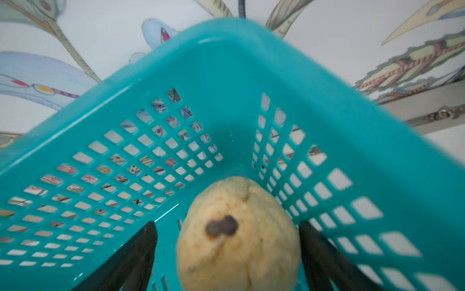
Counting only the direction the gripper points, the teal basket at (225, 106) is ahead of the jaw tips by 4.6 centimeters.
